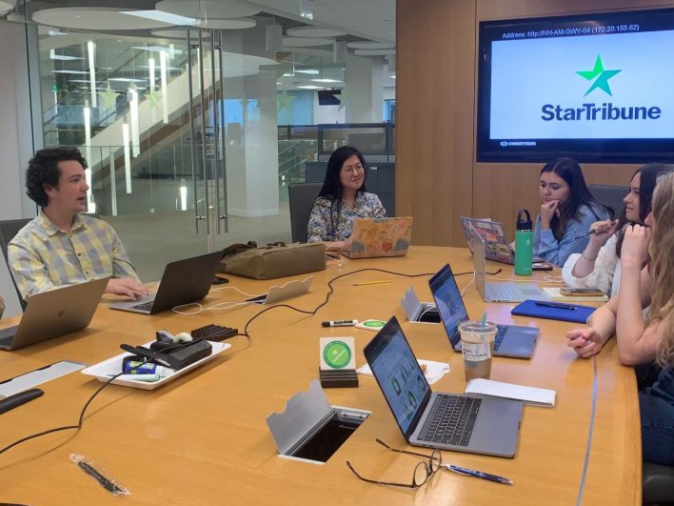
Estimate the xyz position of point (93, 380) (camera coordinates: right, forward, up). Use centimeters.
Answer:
(-63, 183, -33)

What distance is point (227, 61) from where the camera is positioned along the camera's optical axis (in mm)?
6516

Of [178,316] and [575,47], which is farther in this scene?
[575,47]

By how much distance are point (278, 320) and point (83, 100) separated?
3.80 metres

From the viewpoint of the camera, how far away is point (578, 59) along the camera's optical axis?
4667 mm

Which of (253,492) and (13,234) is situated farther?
(13,234)

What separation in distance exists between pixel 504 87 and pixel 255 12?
300 centimetres

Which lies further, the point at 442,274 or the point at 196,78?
the point at 196,78

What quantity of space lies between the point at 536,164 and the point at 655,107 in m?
0.81

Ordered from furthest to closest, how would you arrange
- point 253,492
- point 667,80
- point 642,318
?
point 667,80 > point 642,318 > point 253,492

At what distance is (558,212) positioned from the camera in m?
3.55

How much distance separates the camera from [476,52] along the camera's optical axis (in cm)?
488

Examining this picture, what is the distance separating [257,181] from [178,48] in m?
1.55

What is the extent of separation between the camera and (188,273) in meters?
2.55

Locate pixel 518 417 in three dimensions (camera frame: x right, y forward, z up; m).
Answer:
(0.40, 1.58, -0.36)

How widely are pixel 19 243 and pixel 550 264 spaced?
2368mm

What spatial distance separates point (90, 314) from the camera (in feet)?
7.57

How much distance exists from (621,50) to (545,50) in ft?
1.53

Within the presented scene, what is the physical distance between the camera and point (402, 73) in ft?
16.8

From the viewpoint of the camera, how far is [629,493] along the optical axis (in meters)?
1.28

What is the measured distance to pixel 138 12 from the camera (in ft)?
19.1

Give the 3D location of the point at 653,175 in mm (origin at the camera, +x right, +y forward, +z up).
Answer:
(1273, 2864, 311)

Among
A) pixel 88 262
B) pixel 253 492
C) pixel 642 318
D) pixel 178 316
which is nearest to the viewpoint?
pixel 253 492
